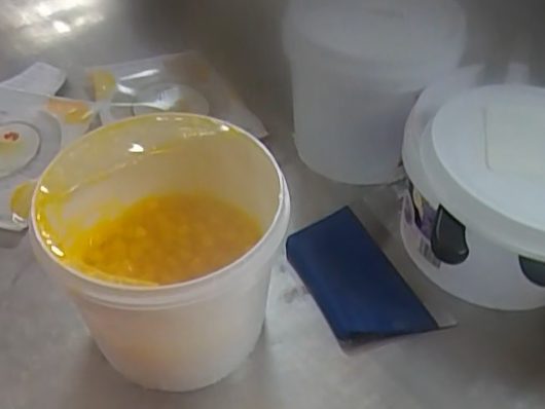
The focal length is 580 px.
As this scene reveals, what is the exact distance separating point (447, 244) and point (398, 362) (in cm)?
15.7

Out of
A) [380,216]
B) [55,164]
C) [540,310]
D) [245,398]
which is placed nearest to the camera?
[55,164]

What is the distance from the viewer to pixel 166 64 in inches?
30.59

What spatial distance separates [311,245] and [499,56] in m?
0.263

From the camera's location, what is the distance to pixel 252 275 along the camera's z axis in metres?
0.422

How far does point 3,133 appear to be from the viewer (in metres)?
0.700

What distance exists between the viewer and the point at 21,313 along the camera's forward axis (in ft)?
1.842

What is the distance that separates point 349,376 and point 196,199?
0.220 m

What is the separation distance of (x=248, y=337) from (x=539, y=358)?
284 millimetres

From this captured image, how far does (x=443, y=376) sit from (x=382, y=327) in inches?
2.82

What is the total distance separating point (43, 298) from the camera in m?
0.564

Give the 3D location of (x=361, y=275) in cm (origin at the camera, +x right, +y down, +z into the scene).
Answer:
(9.2, 7.4, 59.4)

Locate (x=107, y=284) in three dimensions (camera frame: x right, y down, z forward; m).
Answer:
(-0.112, 0.054, 0.391)

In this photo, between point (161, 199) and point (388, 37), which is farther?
point (161, 199)

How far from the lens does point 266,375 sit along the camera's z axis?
540mm

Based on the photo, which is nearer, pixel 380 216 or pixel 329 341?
pixel 329 341

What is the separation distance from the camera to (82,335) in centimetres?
55.3

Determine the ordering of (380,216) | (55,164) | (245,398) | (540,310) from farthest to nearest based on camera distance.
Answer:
(380,216)
(540,310)
(245,398)
(55,164)

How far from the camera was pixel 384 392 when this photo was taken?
20.74 inches

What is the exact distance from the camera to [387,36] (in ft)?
1.555

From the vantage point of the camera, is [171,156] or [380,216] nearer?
[171,156]

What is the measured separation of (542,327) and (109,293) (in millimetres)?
428

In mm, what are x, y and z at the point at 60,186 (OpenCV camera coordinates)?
(-165, -14, 448)
